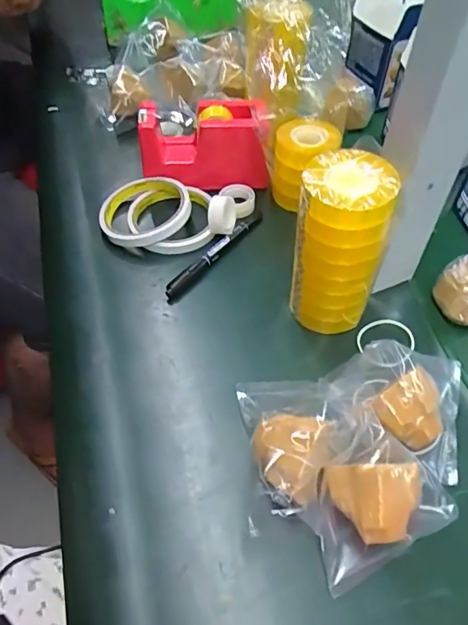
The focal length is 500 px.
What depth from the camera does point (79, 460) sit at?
1.155 feet

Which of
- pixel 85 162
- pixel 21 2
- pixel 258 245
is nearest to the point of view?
pixel 258 245

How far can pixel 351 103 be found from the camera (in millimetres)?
569

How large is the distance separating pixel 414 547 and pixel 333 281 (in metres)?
0.185

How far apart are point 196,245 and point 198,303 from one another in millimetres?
63

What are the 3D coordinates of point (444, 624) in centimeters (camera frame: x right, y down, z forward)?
(12.5, 18.5, 29.4)

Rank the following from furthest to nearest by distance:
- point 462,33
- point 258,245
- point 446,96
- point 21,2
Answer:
point 21,2 → point 258,245 → point 446,96 → point 462,33

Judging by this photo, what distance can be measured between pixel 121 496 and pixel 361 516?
0.156m

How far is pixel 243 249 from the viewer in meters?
0.466

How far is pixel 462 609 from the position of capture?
0.299 meters

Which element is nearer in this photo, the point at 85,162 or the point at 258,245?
the point at 258,245

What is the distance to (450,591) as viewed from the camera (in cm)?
30.4

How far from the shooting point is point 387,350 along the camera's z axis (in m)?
0.338

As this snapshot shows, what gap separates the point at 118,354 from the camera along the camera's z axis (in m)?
0.405

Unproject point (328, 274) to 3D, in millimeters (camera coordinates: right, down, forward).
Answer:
(69, -28, 363)

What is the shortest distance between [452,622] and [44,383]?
2.169 feet

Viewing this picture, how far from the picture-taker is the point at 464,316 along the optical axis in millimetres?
411

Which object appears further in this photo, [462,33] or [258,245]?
[258,245]

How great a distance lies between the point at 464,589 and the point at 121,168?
1.920 feet

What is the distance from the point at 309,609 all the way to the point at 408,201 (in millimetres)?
273

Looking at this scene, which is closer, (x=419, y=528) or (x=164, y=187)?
(x=419, y=528)

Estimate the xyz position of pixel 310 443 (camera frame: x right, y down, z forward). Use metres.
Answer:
(0.046, 0.079, 0.300)

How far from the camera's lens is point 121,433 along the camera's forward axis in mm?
364
